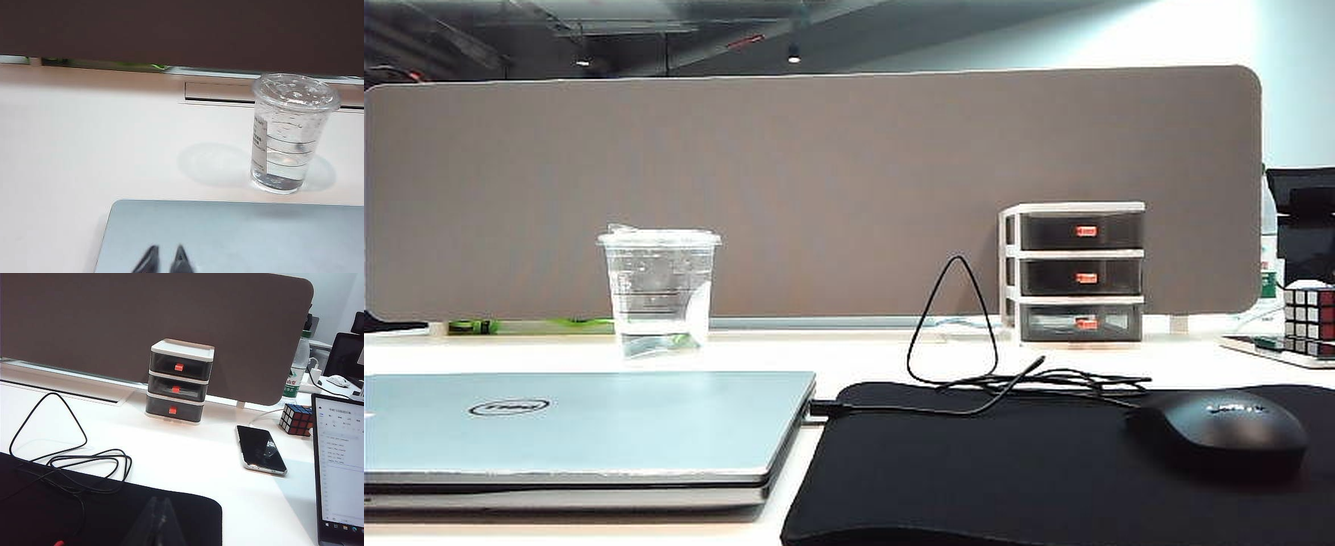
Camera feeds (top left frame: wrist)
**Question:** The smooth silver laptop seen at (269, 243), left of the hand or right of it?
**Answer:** right

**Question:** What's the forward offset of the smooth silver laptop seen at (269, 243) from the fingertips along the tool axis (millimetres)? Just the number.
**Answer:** 148

